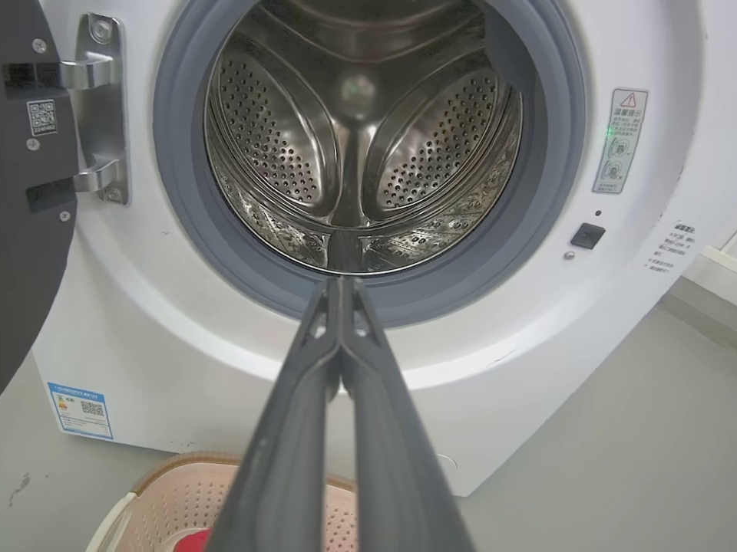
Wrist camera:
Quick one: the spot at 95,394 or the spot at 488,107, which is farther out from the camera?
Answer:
the spot at 488,107
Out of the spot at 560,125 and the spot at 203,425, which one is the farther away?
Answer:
the spot at 203,425
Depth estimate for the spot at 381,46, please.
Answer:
576 millimetres
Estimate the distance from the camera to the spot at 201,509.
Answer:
450 millimetres
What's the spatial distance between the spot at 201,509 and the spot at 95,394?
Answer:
190 millimetres
